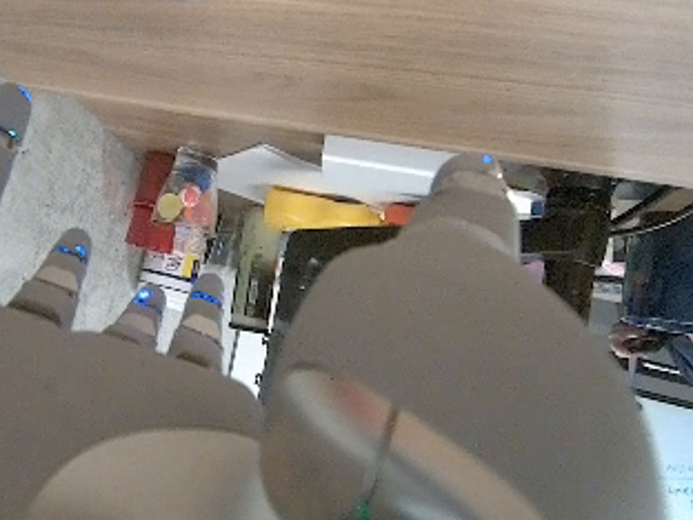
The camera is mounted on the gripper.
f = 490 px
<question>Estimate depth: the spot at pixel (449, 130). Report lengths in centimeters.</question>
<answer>The range from the camera to the spot at pixel (449, 130) is 38.5 cm.</answer>
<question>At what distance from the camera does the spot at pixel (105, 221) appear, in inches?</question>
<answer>In camera coordinates, the spot at pixel (105, 221) has a depth of 25.7 in.</answer>
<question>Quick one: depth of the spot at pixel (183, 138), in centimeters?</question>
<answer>The range from the camera to the spot at pixel (183, 138) is 60.2 cm.</answer>
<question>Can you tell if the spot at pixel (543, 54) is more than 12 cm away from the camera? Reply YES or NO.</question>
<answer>YES</answer>
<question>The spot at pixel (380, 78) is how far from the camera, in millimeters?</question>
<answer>The distance between the lens and the spot at pixel (380, 78) is 322 mm.</answer>
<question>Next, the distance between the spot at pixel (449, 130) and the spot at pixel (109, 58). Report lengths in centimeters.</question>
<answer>The actual distance between the spot at pixel (449, 130) and the spot at pixel (109, 58) is close to 25.6 cm.</answer>
